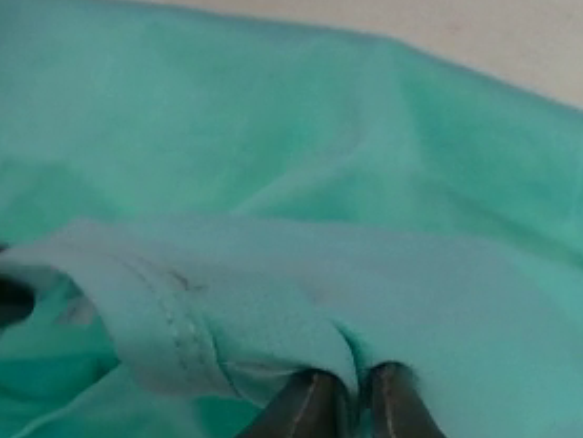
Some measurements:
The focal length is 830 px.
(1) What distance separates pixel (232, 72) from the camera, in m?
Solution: Roughly 0.307 metres.
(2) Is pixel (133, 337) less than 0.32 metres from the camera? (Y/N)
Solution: Y
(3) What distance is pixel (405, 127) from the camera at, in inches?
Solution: It's 11.8 inches away.
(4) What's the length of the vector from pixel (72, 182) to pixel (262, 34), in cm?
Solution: approx 8.7 centimetres
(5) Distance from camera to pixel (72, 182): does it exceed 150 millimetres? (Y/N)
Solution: Y
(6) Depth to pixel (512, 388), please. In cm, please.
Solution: Looks like 22.7 centimetres.
